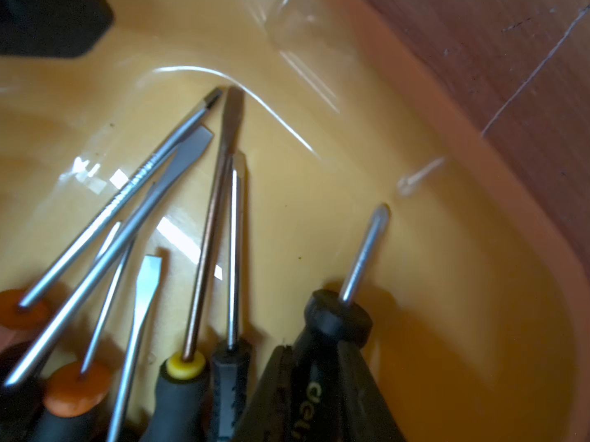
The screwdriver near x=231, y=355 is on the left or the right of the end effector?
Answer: left
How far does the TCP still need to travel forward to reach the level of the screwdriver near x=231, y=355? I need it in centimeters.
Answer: 1.6
